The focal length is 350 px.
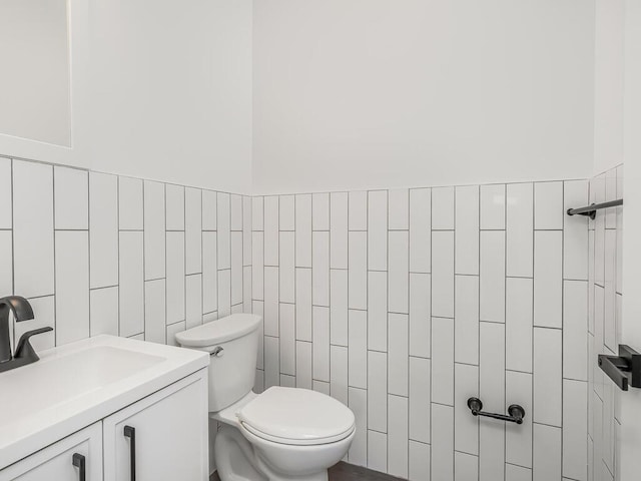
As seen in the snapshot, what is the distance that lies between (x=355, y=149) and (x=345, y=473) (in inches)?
61.7

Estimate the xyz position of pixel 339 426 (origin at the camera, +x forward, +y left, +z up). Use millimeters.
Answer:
(1294, -68, -678)

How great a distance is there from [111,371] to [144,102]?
98cm

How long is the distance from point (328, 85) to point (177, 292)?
48.1 inches

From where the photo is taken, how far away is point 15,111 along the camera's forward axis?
103 centimetres

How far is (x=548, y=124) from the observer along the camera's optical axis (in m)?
1.40

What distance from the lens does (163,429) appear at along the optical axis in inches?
36.2

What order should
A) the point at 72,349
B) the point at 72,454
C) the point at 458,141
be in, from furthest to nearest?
1. the point at 458,141
2. the point at 72,349
3. the point at 72,454

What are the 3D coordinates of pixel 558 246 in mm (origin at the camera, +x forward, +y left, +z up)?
(1392, -934, -22)

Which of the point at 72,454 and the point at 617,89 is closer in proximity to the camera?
the point at 72,454

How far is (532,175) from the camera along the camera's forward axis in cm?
143

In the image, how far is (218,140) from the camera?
1.77m

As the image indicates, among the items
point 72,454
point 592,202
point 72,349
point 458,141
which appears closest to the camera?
point 72,454

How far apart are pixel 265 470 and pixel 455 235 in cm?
123

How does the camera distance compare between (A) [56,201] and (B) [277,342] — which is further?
(B) [277,342]

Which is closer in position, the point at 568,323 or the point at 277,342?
the point at 568,323

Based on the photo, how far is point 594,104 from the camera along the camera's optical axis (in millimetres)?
1340

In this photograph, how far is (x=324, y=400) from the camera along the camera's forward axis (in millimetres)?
1493

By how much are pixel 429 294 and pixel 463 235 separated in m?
0.30

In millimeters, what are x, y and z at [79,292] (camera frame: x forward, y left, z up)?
(1151, 783, -168)

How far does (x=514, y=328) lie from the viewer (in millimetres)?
1457

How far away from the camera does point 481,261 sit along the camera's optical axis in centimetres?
150

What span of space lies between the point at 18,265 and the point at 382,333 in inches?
54.4
